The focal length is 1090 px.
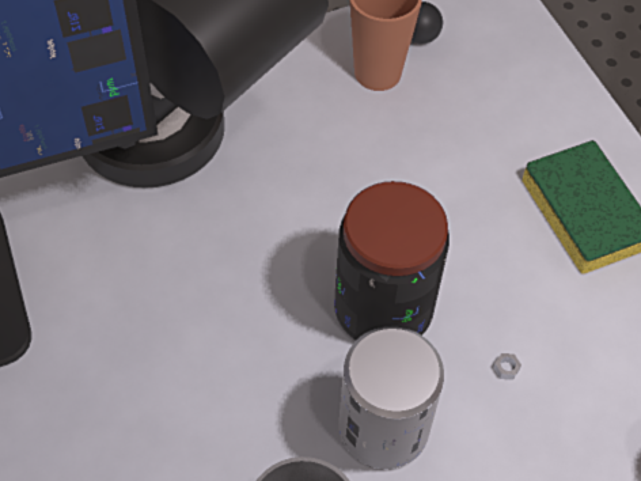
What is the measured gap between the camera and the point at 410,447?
840mm

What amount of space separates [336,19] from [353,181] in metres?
0.21

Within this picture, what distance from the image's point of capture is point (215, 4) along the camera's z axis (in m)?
0.76

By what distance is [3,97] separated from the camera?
0.77m

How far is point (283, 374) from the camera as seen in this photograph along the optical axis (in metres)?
0.92

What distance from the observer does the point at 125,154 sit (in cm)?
99.0

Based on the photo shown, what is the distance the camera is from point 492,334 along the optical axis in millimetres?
939

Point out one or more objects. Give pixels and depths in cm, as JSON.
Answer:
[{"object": "cup", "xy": [378, 36], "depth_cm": 100.3}, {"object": "ball", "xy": [427, 23], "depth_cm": 108.1}]

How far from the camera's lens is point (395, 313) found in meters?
0.87

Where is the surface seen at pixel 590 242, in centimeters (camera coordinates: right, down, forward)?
(23.6, 0.2, 95.8)

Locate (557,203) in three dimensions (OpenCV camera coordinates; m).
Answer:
(0.213, -0.034, 0.980)

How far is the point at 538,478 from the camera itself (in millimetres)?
871
